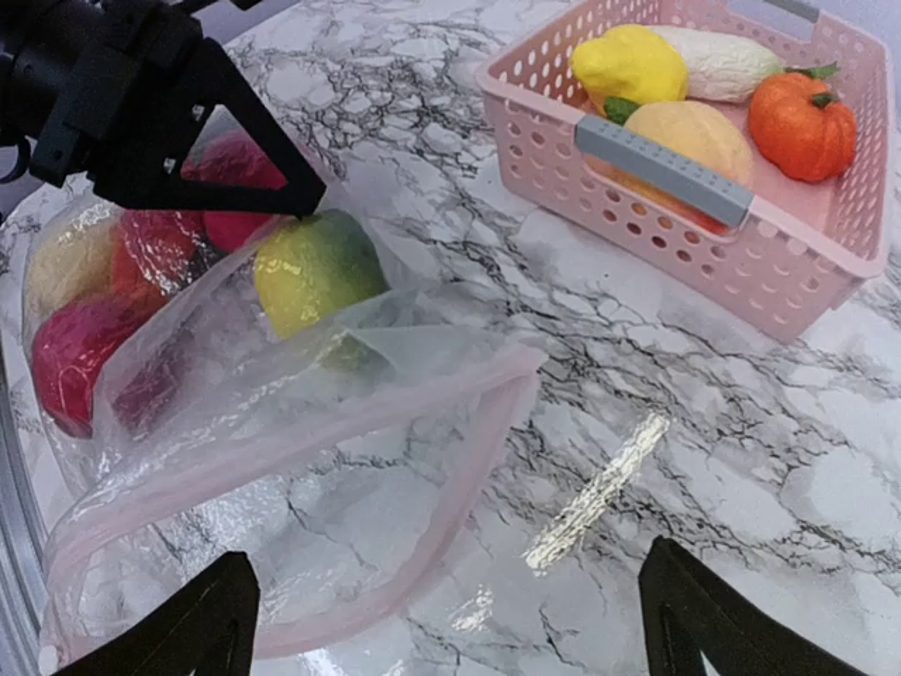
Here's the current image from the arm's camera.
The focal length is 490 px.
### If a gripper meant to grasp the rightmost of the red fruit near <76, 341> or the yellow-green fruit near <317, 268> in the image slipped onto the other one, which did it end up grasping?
the red fruit

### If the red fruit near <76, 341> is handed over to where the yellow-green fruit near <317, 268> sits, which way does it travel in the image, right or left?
right

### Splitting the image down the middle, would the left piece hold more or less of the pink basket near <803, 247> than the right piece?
less

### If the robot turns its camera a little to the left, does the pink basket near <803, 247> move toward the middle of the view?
no

